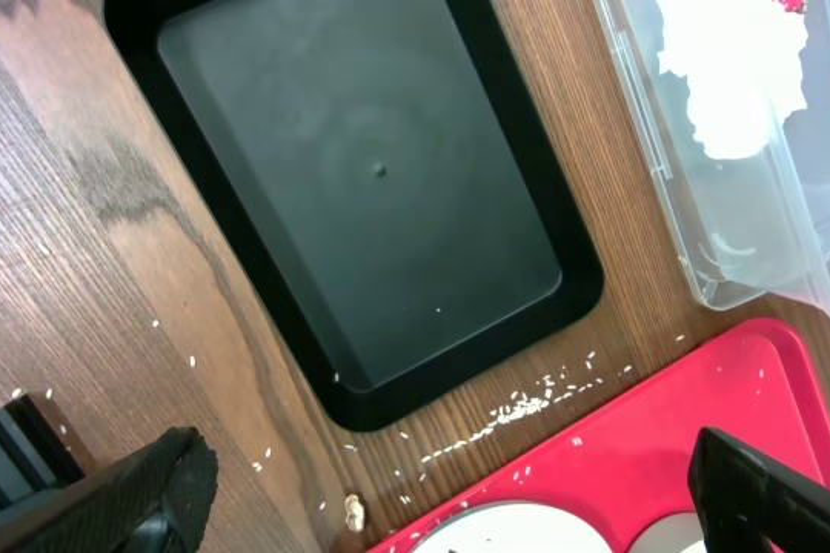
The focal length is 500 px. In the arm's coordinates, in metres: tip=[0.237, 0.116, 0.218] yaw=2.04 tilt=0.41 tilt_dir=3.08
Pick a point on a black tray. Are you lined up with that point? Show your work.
Black tray: pixel (345, 108)
Going straight down, the gripper lands at: (375, 292)
Error right in the picture: about -0.017 m
Error up in the picture: about 0.114 m
Picture right, in the arm's axes = (cos(yaw), sin(yaw)) = (cos(2.04), sin(2.04)) = (-0.452, 0.892)
Picture up, in the arm's axes = (-sin(yaw), cos(yaw)) = (-0.892, -0.452)
Move = error right * picture right + error up * picture up = -0.017 * (-0.452, 0.892) + 0.114 * (-0.892, -0.452) = (-0.094, -0.067) m
Goal = tip + move = (0.237, 0.116) + (-0.094, -0.067) = (0.143, 0.049) m
Distance to move = sqrt((-0.094)^2 + (-0.067)^2) = 0.115 m
Lined up (within 0.02 m)? 0.115 >= 0.02, so no
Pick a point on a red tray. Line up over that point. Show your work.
Red tray: pixel (607, 473)
Going straight down, the gripper lands at: (375, 292)
Error right in the picture: about 0.171 m
Error up in the picture: about -0.142 m
Picture right, in the arm's axes = (cos(yaw), sin(yaw)) = (cos(2.04), sin(2.04)) = (-0.452, 0.892)
Picture up, in the arm's axes = (-sin(yaw), cos(yaw)) = (-0.892, -0.452)
Move = error right * picture right + error up * picture up = 0.171 * (-0.452, 0.892) + (-0.142) * (-0.892, -0.452) = (0.049, 0.217) m
Goal = tip + move = (0.237, 0.116) + (0.049, 0.217) = (0.286, 0.333) m
Distance to move = sqrt(0.049^2 + 0.217^2) = 0.222 m
Already lined up (within 0.02 m)? 0.222 >= 0.02, so no
